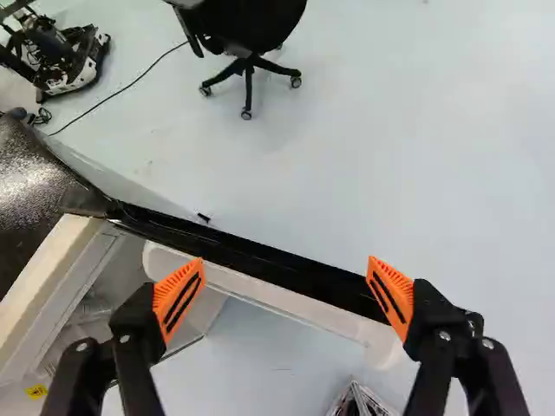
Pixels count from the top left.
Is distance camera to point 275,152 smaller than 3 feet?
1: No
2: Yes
1: No
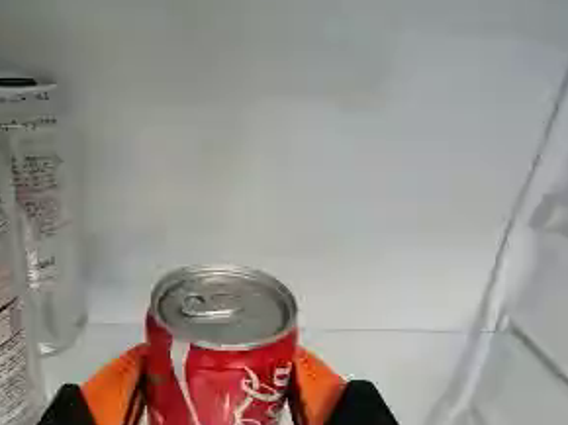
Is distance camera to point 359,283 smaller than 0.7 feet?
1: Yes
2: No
2: No
